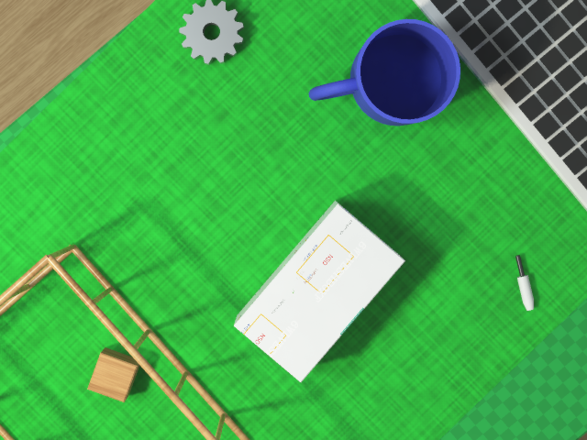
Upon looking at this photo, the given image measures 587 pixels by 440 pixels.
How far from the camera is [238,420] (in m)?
1.202

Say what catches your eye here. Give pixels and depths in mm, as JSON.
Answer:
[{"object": "gear", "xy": [199, 27], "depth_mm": 1166}, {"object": "box", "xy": [317, 291], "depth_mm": 1123}]

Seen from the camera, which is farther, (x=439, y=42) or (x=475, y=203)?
(x=475, y=203)

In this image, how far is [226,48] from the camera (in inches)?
45.92

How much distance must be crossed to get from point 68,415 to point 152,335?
0.100 m

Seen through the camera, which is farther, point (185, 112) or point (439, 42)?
point (185, 112)

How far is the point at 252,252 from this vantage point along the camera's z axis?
3.920 ft

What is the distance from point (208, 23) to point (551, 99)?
287mm

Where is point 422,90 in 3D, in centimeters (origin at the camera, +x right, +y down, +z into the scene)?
(10.7, -10.7, 118.5)

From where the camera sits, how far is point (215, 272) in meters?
1.196

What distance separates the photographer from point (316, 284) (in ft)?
3.685

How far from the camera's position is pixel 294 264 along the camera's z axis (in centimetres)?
112.2

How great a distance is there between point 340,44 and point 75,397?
1.209 feet

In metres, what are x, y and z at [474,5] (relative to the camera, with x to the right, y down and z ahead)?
(0.148, -0.175, 1.168)

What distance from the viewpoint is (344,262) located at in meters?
1.122

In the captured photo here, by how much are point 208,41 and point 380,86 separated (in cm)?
14.6

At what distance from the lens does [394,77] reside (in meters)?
1.184
